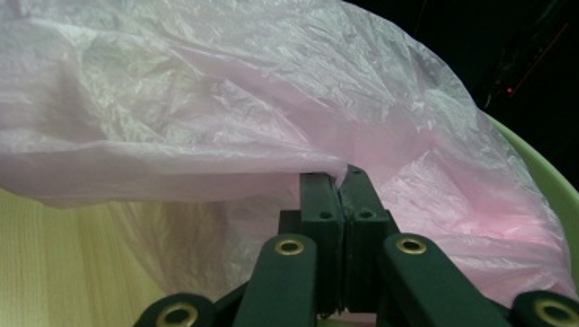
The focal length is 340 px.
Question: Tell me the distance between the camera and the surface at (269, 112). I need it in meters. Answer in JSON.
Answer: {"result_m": 0.136}

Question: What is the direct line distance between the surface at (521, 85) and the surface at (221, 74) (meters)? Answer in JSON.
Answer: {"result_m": 2.143}

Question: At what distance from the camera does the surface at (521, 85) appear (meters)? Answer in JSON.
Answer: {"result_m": 1.806}

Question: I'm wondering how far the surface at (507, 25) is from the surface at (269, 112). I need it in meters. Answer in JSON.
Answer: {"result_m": 1.573}

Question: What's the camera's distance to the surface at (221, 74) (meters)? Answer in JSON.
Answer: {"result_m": 0.140}

